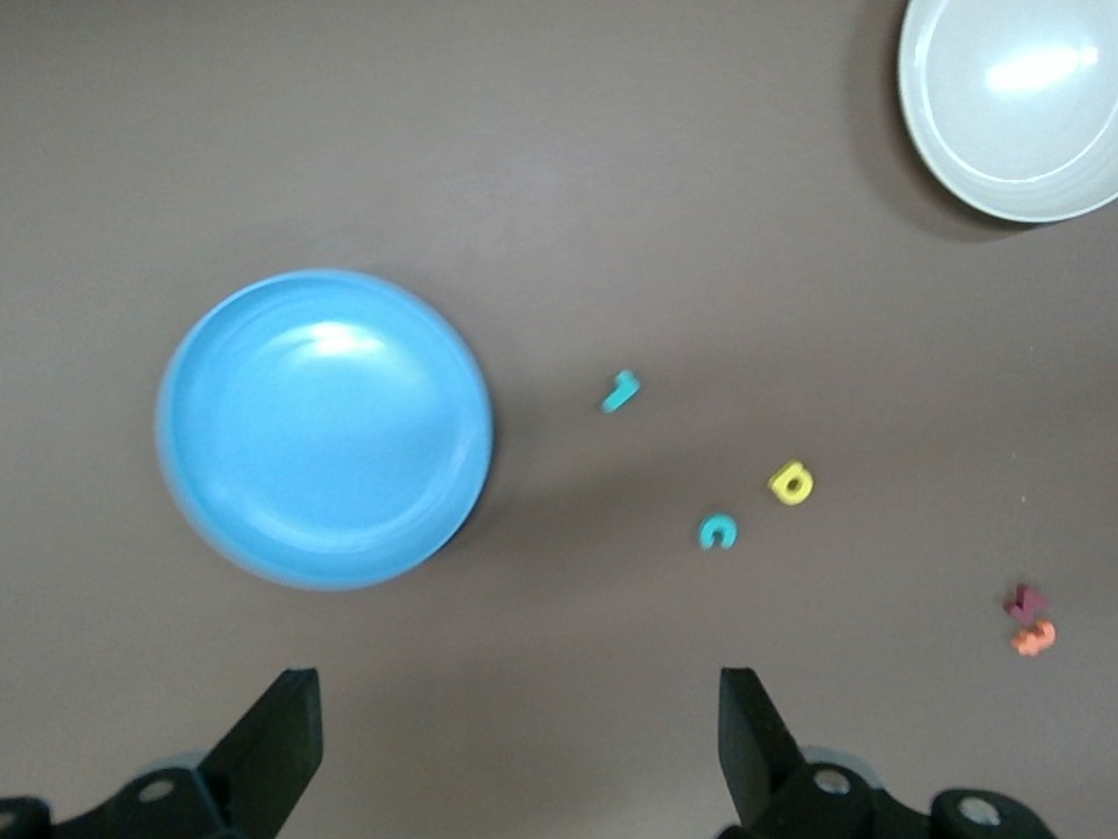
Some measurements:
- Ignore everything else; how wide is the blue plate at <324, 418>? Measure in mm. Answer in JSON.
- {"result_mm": 199}
